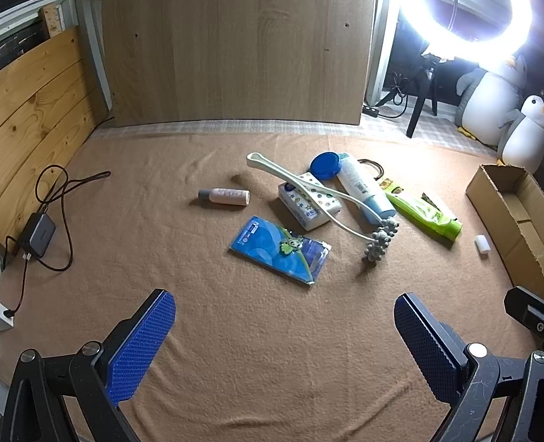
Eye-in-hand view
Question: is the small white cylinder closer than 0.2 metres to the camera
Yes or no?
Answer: No.

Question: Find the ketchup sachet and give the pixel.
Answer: Can't see any ketchup sachet.

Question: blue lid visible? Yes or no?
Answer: Yes.

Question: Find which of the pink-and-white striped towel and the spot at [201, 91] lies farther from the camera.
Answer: Not visible.

